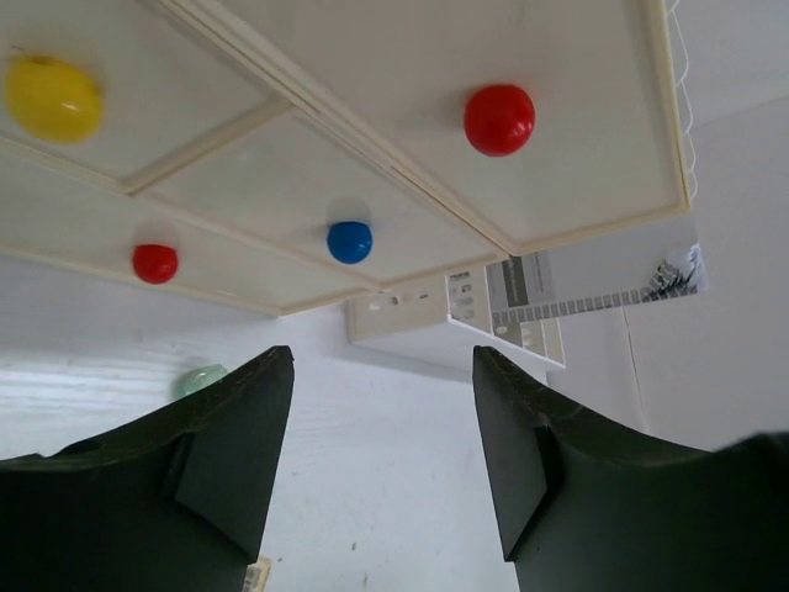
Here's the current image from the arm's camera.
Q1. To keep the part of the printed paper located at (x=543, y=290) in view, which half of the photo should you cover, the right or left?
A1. left

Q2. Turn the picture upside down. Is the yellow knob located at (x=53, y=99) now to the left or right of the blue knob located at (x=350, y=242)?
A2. right

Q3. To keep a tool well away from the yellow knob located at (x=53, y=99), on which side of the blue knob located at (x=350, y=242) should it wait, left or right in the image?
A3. right

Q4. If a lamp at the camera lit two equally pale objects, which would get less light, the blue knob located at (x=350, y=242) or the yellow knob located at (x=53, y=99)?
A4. the blue knob

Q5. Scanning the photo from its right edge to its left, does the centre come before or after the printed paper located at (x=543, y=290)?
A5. after

